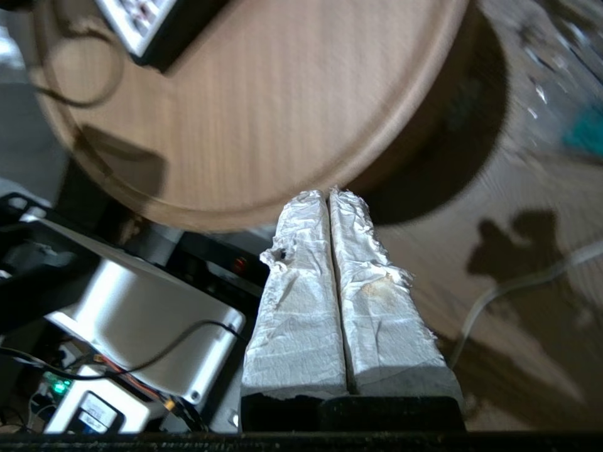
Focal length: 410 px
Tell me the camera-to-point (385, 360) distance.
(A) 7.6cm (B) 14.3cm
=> A
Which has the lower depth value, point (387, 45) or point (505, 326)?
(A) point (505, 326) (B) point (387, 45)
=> B
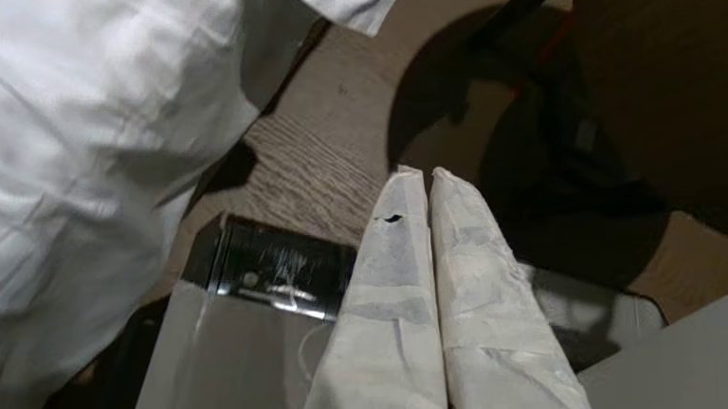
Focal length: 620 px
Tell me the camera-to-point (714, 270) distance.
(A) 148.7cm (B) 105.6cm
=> B
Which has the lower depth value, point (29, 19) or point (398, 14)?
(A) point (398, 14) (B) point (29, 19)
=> B
